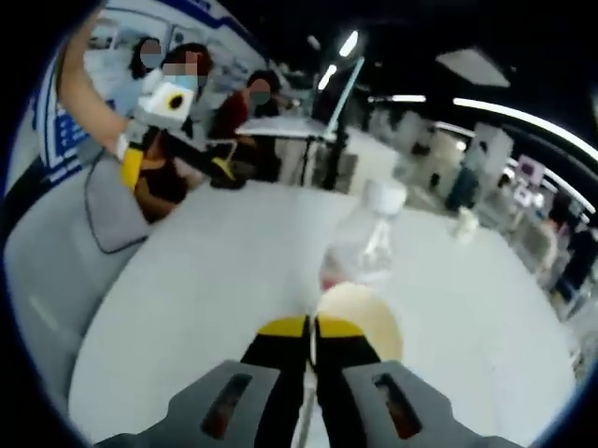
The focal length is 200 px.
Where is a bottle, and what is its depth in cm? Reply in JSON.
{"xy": [358, 257], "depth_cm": 14.5}
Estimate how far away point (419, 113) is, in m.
3.432
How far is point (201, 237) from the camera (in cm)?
30.1
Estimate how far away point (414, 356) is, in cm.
18.4
